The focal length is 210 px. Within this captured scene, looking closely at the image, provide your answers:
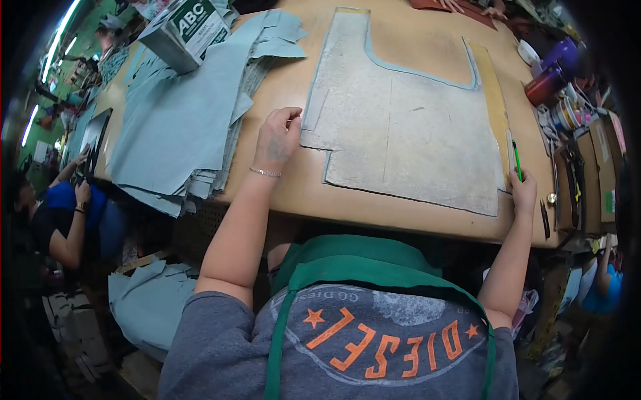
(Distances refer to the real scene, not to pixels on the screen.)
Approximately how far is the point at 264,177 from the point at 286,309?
6.96 inches

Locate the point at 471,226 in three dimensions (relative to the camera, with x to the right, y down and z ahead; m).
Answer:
(0.280, 0.041, 0.299)

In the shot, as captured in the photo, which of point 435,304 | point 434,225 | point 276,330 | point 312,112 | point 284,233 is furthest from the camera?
point 284,233

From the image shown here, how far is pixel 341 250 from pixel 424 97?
1.107 ft

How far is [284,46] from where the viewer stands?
0.345 metres

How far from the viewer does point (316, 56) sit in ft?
1.200

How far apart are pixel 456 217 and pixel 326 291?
27.8cm

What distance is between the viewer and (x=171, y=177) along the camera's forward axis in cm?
33.0

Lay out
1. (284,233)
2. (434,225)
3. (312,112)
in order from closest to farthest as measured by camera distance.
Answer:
(434,225) < (312,112) < (284,233)

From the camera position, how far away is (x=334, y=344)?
0.144 meters

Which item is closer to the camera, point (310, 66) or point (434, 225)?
point (434, 225)

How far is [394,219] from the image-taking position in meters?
0.320

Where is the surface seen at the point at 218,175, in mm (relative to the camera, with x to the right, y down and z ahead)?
(-183, -54, 343)

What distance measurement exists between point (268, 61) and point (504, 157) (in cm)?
56.1

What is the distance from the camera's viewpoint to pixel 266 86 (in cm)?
37.5

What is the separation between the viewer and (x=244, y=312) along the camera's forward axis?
0.196m

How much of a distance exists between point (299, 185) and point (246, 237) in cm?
13.3

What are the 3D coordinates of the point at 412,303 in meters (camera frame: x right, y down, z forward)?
(0.089, 0.094, 0.163)

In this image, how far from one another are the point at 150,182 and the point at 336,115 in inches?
16.64

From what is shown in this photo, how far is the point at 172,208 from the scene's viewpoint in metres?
0.342

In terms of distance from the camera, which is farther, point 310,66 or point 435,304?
point 310,66

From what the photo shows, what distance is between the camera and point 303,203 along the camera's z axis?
0.339 m

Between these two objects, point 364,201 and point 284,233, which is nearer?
point 364,201
